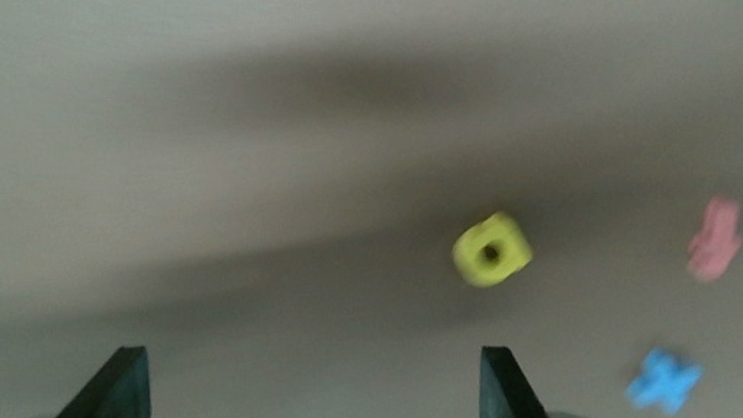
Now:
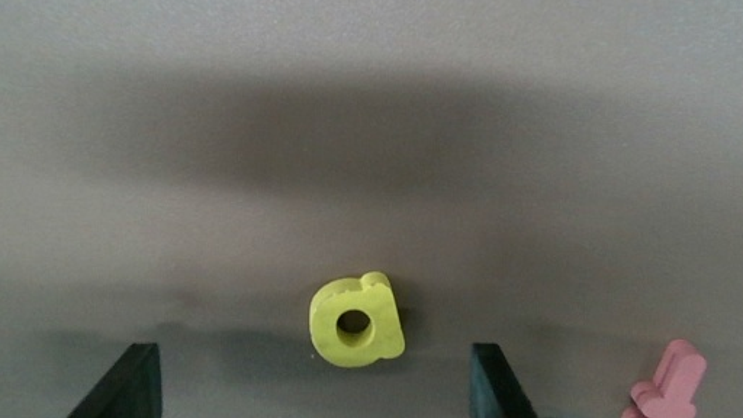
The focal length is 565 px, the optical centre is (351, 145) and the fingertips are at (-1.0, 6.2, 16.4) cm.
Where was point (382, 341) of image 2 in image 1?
[513, 258]
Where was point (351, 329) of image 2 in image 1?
[491, 256]
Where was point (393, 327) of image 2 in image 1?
[519, 245]
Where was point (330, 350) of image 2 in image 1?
[478, 275]
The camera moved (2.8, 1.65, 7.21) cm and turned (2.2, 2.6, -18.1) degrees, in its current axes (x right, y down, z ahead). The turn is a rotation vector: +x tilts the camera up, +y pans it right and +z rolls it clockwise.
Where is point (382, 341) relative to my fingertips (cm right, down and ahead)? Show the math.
Match in image 1: (513, 258)
Lens distortion: small
Corrected for the turn = (513, 258) rotated by (-2.2, -2.6, 18.1) degrees = (441, 320)
Parallax in x = 441 − 382 = 59 px
Pixels from centre = 441 − 351 = 90 px
Depth = (focal length × move right − pixels from centre × move ahead) ÷ parallax = (565 × 2.8 − 90 × 7.21) ÷ 59 = (1582 − 648.9) ÷ 59 = 933.1 ÷ 59 = 15.8 cm
Right of the camera = (x − centre x) × depth ÷ focal length = (382 − 351) × 15.8 ÷ 565 = 0.9 cm
Down from the camera = (y − centre y) × depth ÷ focal length = (341 − 145) × 15.8 ÷ 565 = 5.5 cm
Offset = (right, down, depth) − fingertips = (0.9, 5.5, 15.8) − (-1.0, 6.2, 16.4) = (1.9, -0.7, -0.6) cm
Is that point where the fingertips would close? yes
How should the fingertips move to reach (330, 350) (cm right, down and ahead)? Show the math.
Match in image 1: (478, 275)
Lens distortion: small
Corrected for the turn = (478, 275) rotated by (-2.2, -2.6, 18.1) degrees = (403, 326)
Parallax in x = 403 − 330 = 73 px
Pixels from centre = 403 − 351 = 52 px
Depth = (focal length × move right − pixels from centre × move ahead) ÷ parallax = (565 × 2.8 − 52 × 7.21) ÷ 73 = (1582 − 374.92) ÷ 73 = 1207.08 ÷ 73 = 16.5 cm
Right of the camera = (x − centre x) × depth ÷ focal length = (330 − 351) × 16.5 ÷ 565 = -0.6 cm
Down from the camera = (y − centre y) × depth ÷ focal length = (350 − 145) × 16.5 ÷ 565 = 6.0 cm
Offset = (right, down, depth) − fingertips = (-0.6, 6.0, 16.5) − (-1.0, 6.2, 16.4) = (0.4, -0.2, 0.1) cm
Is that point where the fingertips would close? yes
